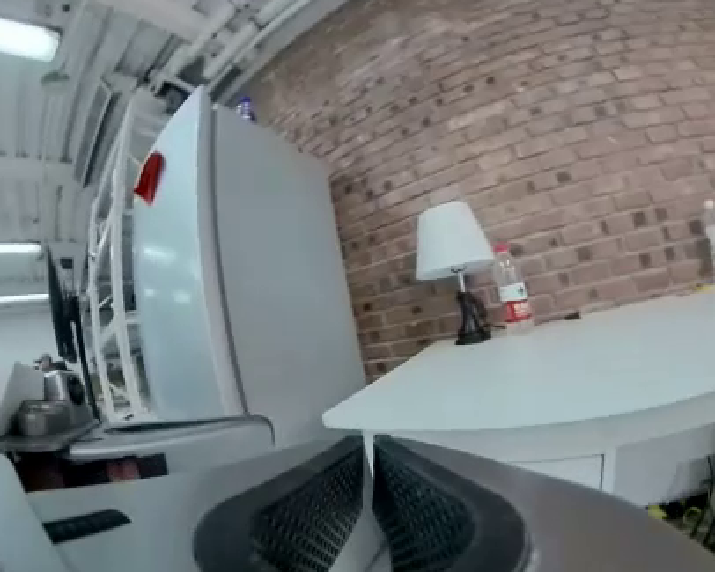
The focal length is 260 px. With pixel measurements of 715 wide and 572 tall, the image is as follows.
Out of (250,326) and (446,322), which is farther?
(446,322)

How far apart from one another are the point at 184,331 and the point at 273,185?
455 millimetres

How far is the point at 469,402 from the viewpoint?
0.869 ft

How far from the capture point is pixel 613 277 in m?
0.553

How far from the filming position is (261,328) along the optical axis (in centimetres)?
58.0

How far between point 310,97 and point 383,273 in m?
0.946

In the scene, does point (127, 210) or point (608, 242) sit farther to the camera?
point (127, 210)

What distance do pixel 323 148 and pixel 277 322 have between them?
82.8cm

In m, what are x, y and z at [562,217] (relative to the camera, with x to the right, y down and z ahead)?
(0.577, -0.204, 0.631)

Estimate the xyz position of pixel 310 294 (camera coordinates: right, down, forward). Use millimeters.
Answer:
(-134, 25, 759)

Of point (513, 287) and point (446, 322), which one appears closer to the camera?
point (513, 287)

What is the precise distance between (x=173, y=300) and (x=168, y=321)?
68 millimetres

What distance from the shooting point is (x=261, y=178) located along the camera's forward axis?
685mm

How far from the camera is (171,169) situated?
57.7 centimetres

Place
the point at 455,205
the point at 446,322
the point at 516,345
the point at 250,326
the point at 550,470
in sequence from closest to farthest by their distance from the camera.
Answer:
the point at 550,470 < the point at 516,345 < the point at 250,326 < the point at 455,205 < the point at 446,322

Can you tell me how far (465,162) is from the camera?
780mm

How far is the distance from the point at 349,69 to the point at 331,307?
3.484 feet

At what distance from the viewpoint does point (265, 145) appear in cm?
72.2

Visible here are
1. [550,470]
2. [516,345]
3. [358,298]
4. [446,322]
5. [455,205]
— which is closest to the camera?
[550,470]

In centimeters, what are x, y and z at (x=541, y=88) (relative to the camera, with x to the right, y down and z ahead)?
(57.2, -63.8, 63.7)

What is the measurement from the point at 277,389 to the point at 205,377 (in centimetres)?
16.3

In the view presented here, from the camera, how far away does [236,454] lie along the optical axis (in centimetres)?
10.8

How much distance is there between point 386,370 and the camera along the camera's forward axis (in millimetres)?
927
